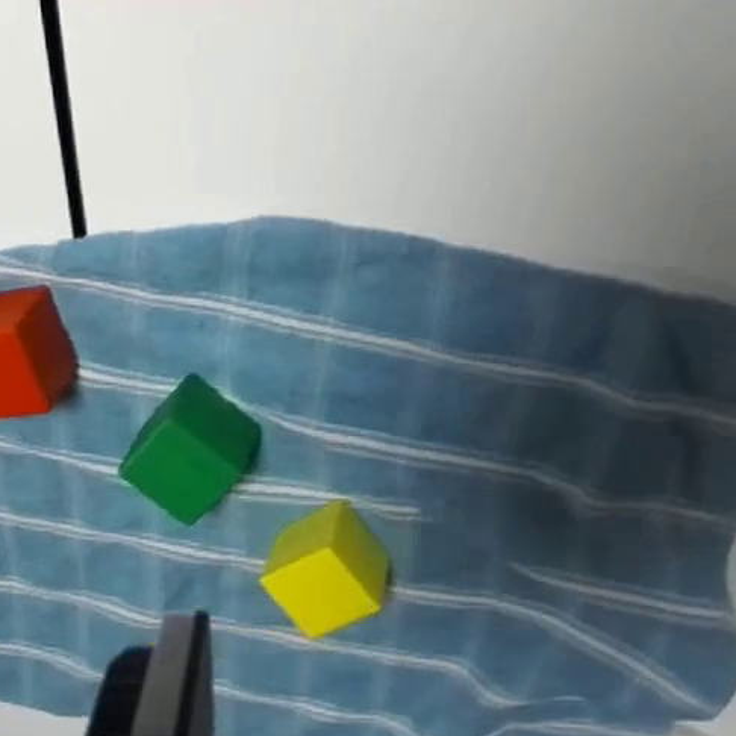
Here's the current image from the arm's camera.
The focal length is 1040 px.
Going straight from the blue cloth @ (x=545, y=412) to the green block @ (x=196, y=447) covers 18.0 cm.
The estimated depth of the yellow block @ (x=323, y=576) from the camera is 56.2 cm.
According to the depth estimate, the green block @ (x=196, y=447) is 52.9 cm from the camera.
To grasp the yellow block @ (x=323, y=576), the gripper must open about 6.5 cm.
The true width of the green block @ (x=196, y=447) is 5.5 cm.
